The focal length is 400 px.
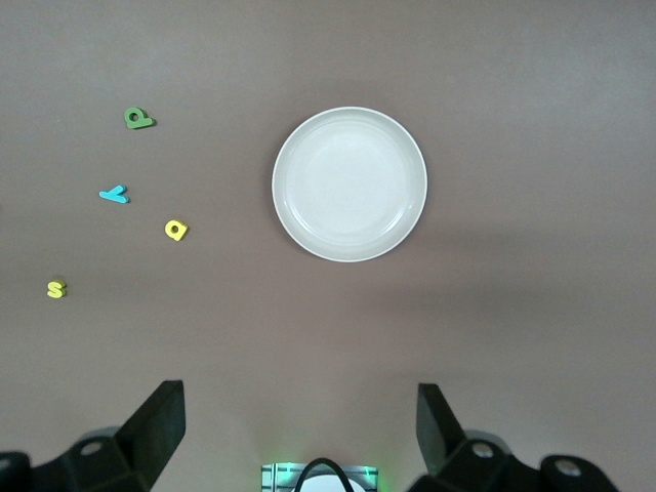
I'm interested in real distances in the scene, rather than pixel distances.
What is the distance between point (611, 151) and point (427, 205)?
252 millimetres

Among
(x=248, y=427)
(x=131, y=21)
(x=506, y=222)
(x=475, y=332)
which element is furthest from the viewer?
(x=248, y=427)

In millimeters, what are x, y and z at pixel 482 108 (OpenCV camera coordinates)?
(194, -178, 504)

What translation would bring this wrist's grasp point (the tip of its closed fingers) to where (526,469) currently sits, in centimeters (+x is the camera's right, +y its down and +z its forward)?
(6.3, -0.1, -6.0)

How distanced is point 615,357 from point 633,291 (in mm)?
109

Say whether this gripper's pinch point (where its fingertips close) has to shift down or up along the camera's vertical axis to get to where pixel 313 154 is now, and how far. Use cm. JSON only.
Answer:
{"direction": "up", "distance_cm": 18.0}

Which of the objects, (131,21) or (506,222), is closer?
(131,21)

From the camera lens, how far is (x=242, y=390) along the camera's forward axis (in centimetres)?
61.6

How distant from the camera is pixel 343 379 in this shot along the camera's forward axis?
0.612 m

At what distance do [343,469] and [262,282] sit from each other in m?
0.363

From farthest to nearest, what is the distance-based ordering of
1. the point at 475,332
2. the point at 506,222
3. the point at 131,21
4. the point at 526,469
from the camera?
the point at 475,332 → the point at 506,222 → the point at 131,21 → the point at 526,469

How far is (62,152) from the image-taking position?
510mm

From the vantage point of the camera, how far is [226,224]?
0.542 meters

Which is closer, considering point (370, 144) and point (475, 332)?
point (370, 144)

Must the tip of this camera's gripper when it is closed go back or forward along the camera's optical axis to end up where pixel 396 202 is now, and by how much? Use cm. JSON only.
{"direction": "forward", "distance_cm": 36.6}

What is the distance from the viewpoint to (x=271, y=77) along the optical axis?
1.607 feet

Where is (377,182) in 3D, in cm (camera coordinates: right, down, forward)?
(6.2, -8.5, 52.5)

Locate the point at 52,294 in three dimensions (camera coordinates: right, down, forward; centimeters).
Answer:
(-39.3, 6.7, 55.6)

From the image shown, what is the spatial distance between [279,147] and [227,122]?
0.238 feet

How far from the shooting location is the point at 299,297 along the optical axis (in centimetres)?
57.4

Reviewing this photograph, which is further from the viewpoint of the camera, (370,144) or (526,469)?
(370,144)

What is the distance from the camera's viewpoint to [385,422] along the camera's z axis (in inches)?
25.00

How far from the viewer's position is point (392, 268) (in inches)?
22.14

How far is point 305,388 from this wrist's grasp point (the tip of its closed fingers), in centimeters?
48.0

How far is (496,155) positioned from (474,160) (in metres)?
0.030

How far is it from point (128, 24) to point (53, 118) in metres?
0.154

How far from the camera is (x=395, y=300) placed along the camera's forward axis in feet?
1.890
